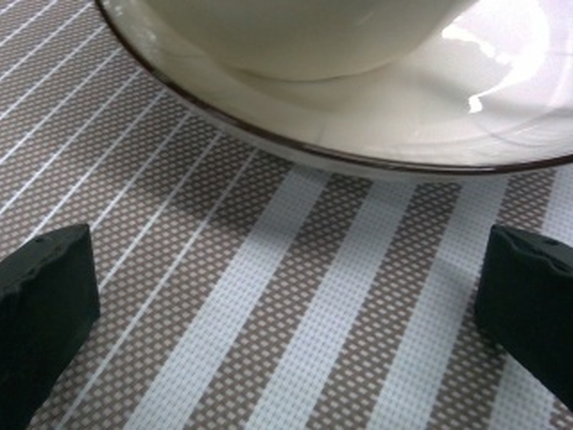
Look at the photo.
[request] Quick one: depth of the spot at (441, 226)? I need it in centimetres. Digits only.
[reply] 10.9
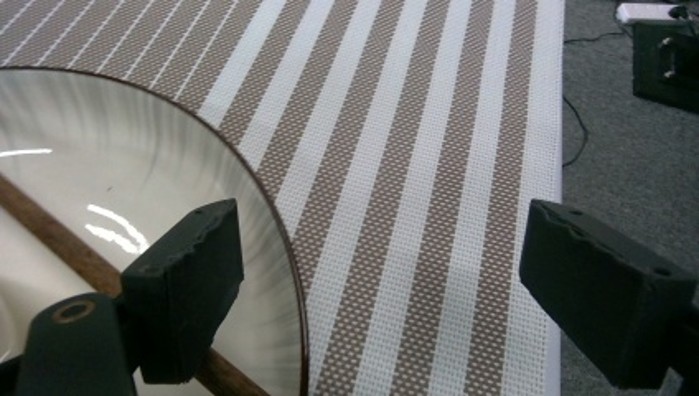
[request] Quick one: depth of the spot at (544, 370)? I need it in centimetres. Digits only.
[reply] 11.7
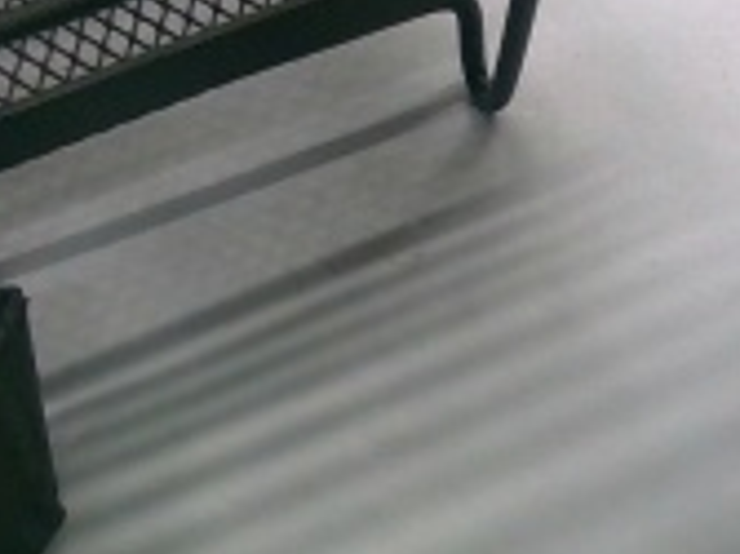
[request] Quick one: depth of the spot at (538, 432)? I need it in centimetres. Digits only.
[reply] 10.0
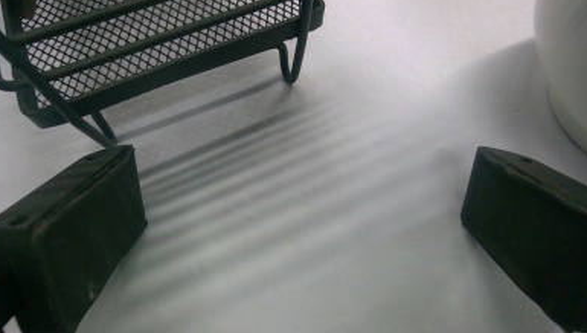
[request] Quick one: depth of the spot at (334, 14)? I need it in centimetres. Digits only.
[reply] 13.7
